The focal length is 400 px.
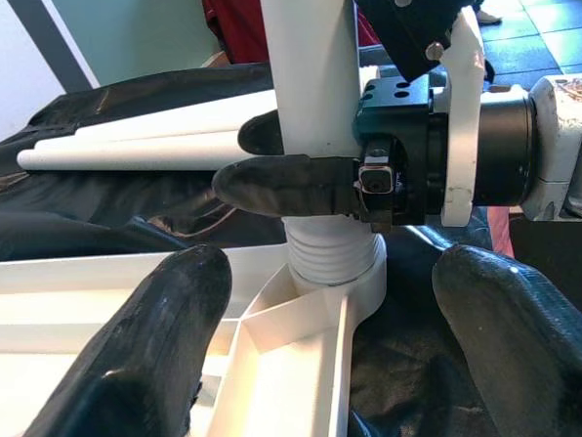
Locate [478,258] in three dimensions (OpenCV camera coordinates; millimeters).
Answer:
(41, 9, 84)

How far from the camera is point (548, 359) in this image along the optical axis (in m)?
0.059

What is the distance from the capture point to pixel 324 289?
204 millimetres

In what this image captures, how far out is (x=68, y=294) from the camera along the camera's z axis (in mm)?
291

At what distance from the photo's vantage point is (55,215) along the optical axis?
0.340 meters

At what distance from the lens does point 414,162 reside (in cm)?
16.0

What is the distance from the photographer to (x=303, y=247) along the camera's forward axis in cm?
20.4

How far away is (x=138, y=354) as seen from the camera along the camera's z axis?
0.203ft

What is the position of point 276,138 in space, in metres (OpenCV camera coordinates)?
(-0.006, -0.040, 0.199)

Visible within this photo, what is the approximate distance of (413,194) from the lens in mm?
166

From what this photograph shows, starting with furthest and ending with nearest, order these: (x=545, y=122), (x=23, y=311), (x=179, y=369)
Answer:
(x=23, y=311) > (x=545, y=122) > (x=179, y=369)

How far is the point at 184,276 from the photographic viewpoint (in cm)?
8.1

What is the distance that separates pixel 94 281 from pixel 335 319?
0.180 meters

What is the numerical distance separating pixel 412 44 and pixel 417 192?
0.058 m

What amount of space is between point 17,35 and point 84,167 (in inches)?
20.27

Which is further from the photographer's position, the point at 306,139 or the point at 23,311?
the point at 23,311

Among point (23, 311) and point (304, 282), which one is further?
point (23, 311)

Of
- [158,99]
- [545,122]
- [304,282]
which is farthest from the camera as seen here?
[158,99]

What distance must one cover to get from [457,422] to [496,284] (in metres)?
0.111

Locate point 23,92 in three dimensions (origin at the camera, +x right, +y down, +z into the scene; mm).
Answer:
(-504, -238, 756)

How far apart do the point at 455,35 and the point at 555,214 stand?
0.087m

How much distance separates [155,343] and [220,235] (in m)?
0.243

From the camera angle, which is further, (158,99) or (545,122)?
(158,99)
